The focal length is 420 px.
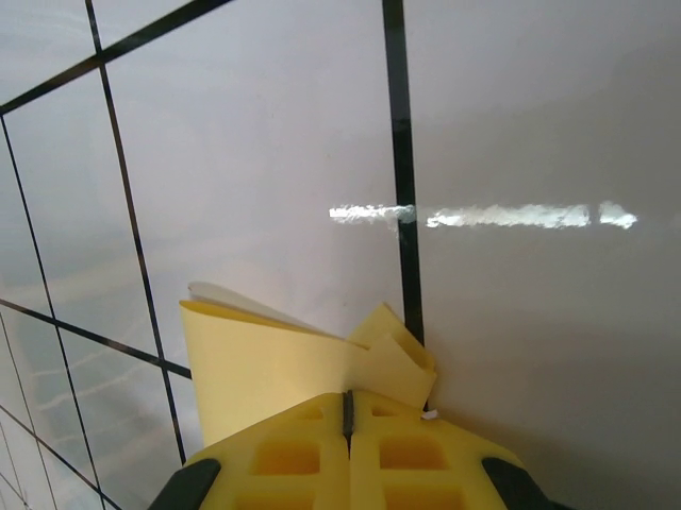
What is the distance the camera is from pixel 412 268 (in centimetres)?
7.7

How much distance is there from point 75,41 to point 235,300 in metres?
0.10

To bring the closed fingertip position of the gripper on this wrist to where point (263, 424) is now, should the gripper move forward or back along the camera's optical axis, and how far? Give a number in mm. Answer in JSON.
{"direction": "back", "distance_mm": 19}

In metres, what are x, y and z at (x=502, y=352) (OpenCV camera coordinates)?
(0.027, 0.016, 0.070)

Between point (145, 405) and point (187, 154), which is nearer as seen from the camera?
point (187, 154)

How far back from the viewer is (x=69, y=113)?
0.476ft

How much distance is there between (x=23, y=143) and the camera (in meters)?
0.18

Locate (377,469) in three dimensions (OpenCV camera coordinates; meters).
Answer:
(0.005, 0.030, 0.060)

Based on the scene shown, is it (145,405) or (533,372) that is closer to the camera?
(533,372)

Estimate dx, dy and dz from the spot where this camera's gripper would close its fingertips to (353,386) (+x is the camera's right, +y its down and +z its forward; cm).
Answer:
(0.1, -0.6, 0.0)

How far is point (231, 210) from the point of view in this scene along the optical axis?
0.343ft

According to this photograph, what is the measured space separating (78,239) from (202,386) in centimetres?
8.6

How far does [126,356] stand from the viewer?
0.539 feet

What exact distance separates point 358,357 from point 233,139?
5.7cm

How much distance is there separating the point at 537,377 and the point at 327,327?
0.04 meters

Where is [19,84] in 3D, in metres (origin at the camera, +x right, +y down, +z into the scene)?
(-0.127, -0.069, 0.165)

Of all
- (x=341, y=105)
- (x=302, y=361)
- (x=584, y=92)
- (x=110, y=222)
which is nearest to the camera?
(x=584, y=92)

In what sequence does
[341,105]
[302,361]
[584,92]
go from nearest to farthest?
[584,92] < [341,105] < [302,361]

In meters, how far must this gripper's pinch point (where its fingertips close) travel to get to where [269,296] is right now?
0.03

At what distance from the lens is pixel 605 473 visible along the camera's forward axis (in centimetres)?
6.5

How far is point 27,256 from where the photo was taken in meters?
0.21

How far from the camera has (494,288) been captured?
0.226 ft

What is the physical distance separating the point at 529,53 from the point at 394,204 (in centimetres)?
3.1

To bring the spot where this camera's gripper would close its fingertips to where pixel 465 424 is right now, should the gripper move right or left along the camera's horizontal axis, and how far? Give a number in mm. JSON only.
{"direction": "right", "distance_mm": 21}

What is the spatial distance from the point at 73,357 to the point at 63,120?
0.376 feet

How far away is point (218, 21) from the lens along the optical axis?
0.301ft

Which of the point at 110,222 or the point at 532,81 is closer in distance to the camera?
the point at 532,81
